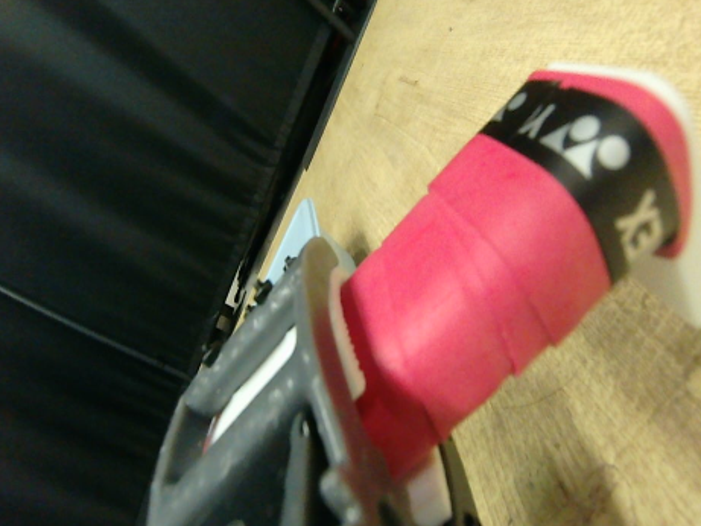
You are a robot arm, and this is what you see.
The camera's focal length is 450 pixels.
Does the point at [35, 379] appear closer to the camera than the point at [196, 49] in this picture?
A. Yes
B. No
B
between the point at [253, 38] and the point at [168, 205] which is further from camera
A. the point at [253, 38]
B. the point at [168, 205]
B
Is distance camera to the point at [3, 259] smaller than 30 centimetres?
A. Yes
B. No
B
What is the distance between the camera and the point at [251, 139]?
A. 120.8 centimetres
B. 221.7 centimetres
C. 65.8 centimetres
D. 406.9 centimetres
C
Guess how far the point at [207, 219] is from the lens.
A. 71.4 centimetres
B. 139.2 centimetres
A
